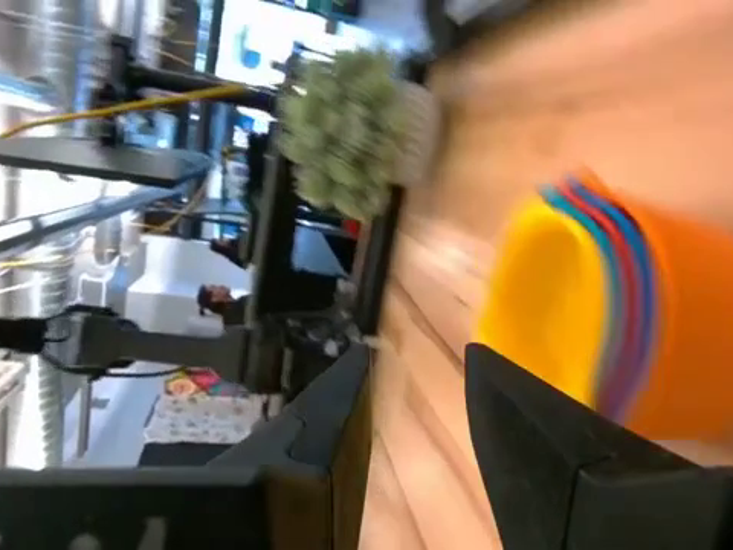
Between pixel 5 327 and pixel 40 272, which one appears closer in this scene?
pixel 5 327

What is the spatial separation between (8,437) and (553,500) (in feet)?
15.892

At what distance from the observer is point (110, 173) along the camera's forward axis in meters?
0.769

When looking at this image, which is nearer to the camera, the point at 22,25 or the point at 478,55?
the point at 478,55

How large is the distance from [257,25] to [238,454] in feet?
17.494

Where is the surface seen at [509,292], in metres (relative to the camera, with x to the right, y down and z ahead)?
(0.055, 0.007, 0.189)

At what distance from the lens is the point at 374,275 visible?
22.69 inches

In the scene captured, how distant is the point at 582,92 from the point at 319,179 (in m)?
0.237

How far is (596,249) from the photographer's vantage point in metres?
0.141

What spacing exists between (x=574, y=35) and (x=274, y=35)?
504.4 centimetres

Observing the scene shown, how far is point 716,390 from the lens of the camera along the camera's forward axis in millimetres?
142

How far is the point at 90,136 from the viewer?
3.172 feet

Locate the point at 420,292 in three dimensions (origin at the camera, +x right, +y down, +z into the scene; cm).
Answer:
(5.2, 1.7, 47.4)

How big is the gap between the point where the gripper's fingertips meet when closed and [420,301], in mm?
363

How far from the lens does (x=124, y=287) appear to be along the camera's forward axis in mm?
4602

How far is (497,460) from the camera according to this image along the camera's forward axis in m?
0.085

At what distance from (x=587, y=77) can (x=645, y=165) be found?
0.262 ft

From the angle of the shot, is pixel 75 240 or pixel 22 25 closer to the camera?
pixel 22 25

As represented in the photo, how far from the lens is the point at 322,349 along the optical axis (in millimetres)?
605

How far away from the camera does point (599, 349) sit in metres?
0.137

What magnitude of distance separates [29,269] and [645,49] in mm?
4102

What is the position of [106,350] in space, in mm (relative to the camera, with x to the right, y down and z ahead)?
(-344, 100, 657)

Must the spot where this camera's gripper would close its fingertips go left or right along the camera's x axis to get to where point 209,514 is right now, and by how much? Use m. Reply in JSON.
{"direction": "left", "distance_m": 0.024}

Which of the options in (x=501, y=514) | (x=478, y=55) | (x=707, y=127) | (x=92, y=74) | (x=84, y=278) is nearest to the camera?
(x=501, y=514)

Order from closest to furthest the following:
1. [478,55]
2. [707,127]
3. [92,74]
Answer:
[707,127], [478,55], [92,74]

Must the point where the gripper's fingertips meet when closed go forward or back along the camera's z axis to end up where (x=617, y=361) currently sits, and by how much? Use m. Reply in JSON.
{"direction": "forward", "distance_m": 0.027}

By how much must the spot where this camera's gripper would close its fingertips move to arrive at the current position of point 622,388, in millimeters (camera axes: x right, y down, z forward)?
(60, 13, 29)
